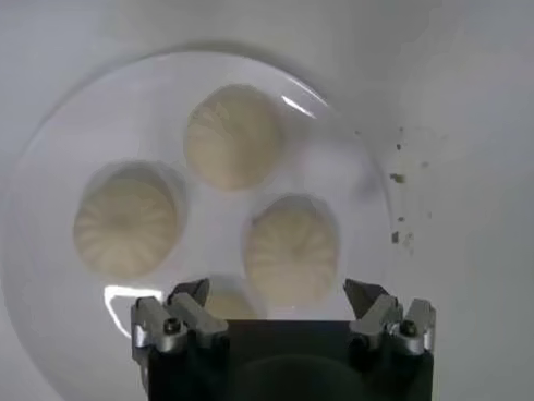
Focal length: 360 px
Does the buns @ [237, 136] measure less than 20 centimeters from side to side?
yes
